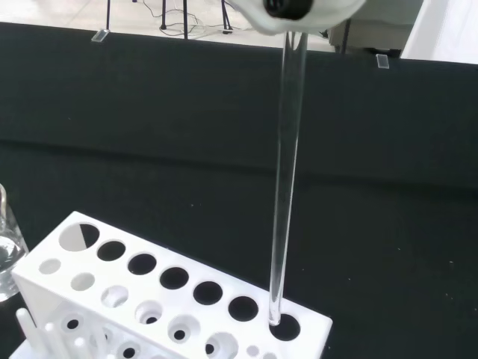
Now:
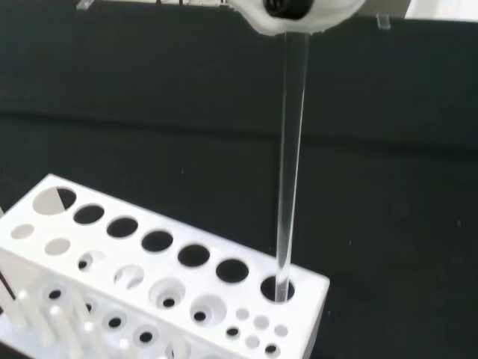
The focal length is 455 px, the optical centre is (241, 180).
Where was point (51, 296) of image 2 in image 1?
[69, 326]
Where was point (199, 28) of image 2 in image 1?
[208, 64]
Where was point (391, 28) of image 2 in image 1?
[390, 68]
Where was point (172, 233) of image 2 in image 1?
[187, 271]
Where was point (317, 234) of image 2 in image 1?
[319, 270]
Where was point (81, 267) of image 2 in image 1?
[104, 302]
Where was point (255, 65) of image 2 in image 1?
[261, 102]
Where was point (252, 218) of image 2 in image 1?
[258, 253]
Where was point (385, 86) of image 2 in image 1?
[384, 126]
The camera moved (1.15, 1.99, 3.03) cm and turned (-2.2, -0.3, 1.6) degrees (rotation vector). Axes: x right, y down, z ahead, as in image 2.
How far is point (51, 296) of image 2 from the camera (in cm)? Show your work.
Match in image 1: (69, 326)
Lens distortion: small
Without the rotation = (69, 326) rotated by (2.2, 0.3, -1.6) degrees = (78, 311)
Parallax in x = 78 - 51 = 27 px
Pixels from centre = 78 - 241 = -163 px
Depth = (focal length * move right - pixels from centre * move ahead) / parallax = (455 * 1.15 - (-163) * 3.03) / 27 = (523.25 - (-493.89)) / 27 = 1017.14 / 27 = 37.7 cm
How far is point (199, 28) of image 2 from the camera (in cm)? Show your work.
Match in image 1: (208, 64)
Lens distortion: small
Without the rotation = (208, 64) rotated by (2.2, 0.3, -1.6) degrees = (207, 46)
Parallax in y = 46 - 28 = 18 px
Pixels from centre = 46 - 180 = -134 px
Depth = (focal length * move down - pixels from centre * move ahead) / parallax = (455 * 1.99 - (-134) * 3.03) / 18 = (905.45 - (-406.02)) / 18 = 1311.47 / 18 = 72.9 cm
